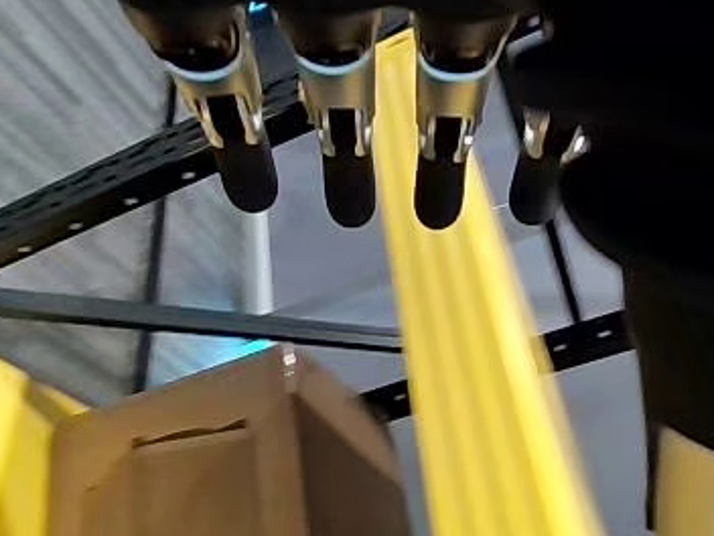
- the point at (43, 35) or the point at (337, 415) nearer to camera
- the point at (337, 415)
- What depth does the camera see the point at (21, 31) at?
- 118.9 centimeters
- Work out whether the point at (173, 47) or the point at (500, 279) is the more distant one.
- the point at (500, 279)
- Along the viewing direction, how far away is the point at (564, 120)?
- 6.3 centimeters
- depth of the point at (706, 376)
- 6.5 centimeters
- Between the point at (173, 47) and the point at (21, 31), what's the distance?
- 125.4 centimeters
